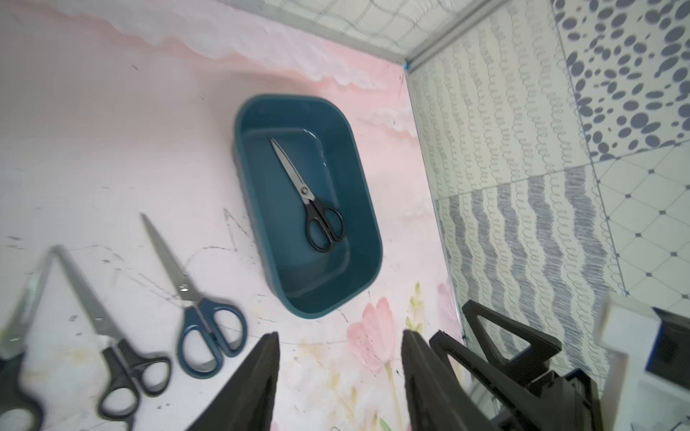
how much further back is the point at [267, 171] compared to the point at [171, 414]
Give it in centimetres. -> From the camera, the point at [267, 171] is more distant than the point at [171, 414] by 9.1 cm.
Can you measure the point at [353, 79] to the point at [267, 171] in centimetres? -> A string stretched from the point at [353, 79] to the point at [267, 171] would measure 25.9 cm.
The point at [335, 370] is it farther from camera than the point at [353, 79]? (yes/no) -> No.
